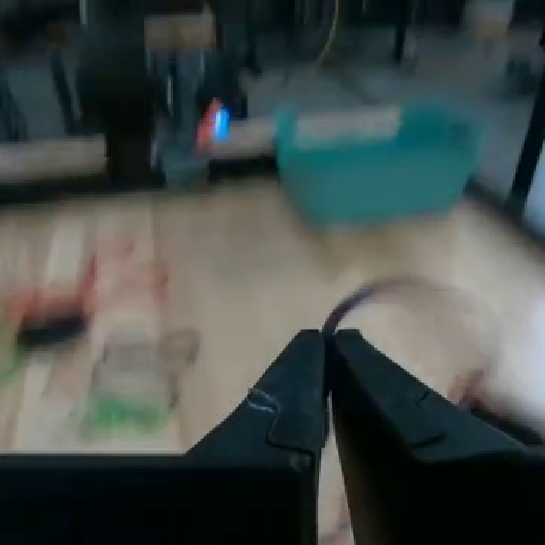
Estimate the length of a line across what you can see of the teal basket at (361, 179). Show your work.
True size ≈ 19.9 cm
Edges: (279, 172), (478, 158)
Apparent size = sqrt((478 - 279)^2 + (172 - 158)^2) = 199 px
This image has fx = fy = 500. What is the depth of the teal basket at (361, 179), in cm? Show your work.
Distance from the camera = focal length * true size / apparent size = 500 * 19.9 / 199 = 50.0 cm
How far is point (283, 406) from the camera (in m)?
0.07
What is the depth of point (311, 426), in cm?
6.5
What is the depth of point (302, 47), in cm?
389.3
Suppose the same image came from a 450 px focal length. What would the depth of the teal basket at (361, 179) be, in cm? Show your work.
Distance from the camera = focal length * true size / apparent size = 450 * 19.9 / 199 = 45.0 cm
